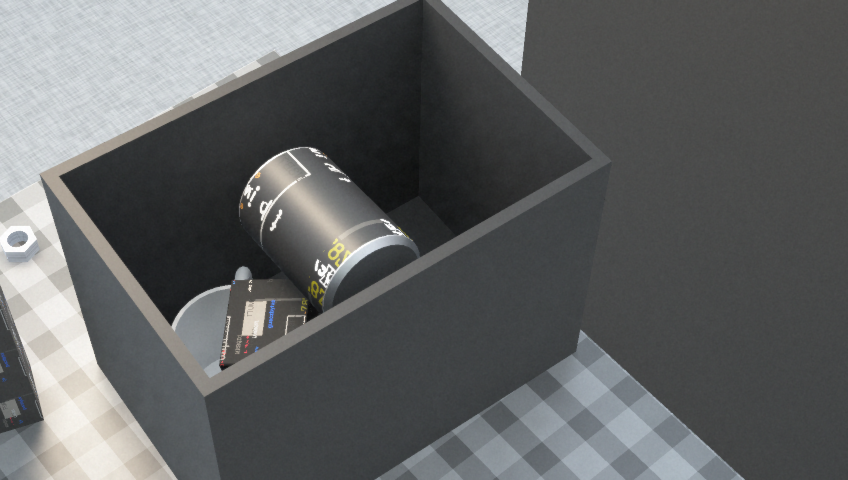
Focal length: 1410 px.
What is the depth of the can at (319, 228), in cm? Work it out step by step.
Real size: about 7.1 cm
Edge pixels: (279, 266), (362, 191)
Size in the image = sqrt((362 - 279)^2 + (266 - 191)^2) = 112 px
Distance = focal length * real size / size in the image = 1410 * 7.1 / 112 = 89.4 cm
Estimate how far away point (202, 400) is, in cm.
79.2
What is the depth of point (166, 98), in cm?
213.7
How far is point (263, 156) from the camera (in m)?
0.994
